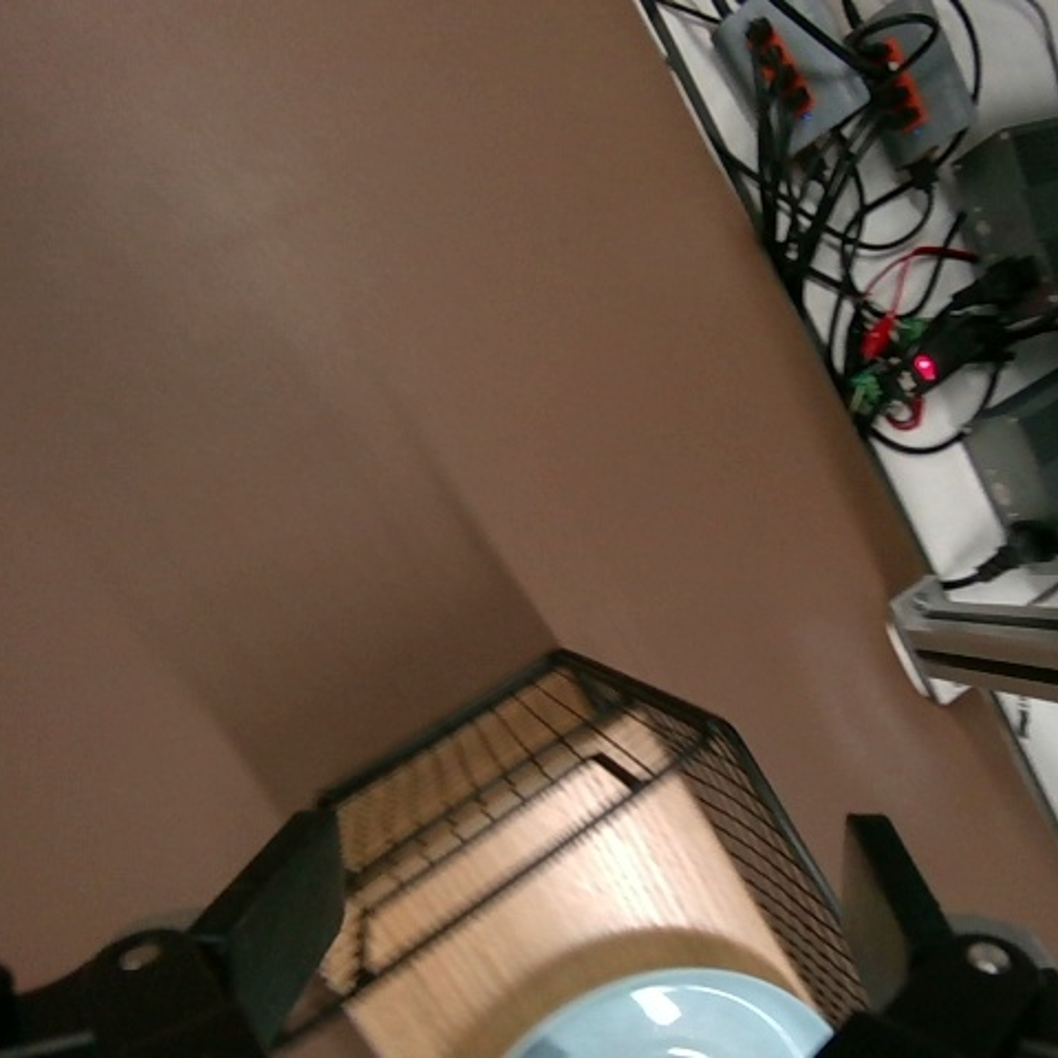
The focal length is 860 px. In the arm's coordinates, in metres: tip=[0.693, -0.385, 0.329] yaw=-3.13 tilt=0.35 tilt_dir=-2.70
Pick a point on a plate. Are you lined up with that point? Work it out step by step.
Plate: at (666, 1012)
Spot straight below the gripper: (445, 683)
Error right in the image ≈ 0.074 m
Error up in the image ≈ -0.121 m
Image right, in the arm's axes = (cos(yaw), sin(yaw)) = (cos(-3.13), sin(-3.13)) = (-1.000, -0.012)
Image up, in the arm's axes = (-sin(yaw), cos(yaw)) = (0.012, -1.000)
Move = error right * image right + error up * image up = 0.074 * (-1.000, -0.012) + (-0.121) * (0.012, -1.000) = (-0.075, 0.120) m
Target = tip + move = (0.693, -0.385) + (-0.075, 0.120) = (0.618, -0.265) m
Distance to move = sqrt((-0.075)^2 + 0.120^2) = 0.142 m
Lined up (within 0.02 m)? 0.142 >= 0.02, so no
